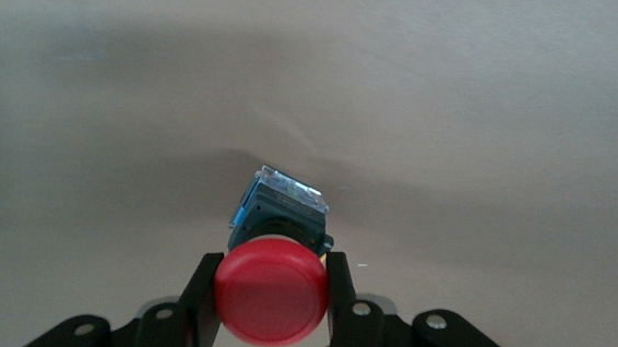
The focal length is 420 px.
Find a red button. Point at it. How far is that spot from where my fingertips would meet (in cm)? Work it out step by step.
Where the fingertips would meet: pixel (274, 277), depth ≈ 16.4 cm
Red button: pixel (270, 295), depth ≈ 13.4 cm
Ahead = object depth - fingertip depth = 13.4 - 16.4 = -3.0 cm
Right of the fingertips ≈ 0.0 cm
Down from the fingertips ≈ -0.5 cm
Straight-line distance = √(ahead² + right² + down²) = √((-3.0)² + 0.0² + (-0.5)²) = 3.0 cm
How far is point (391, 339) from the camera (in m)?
0.110
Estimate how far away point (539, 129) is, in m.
0.233
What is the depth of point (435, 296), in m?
0.255
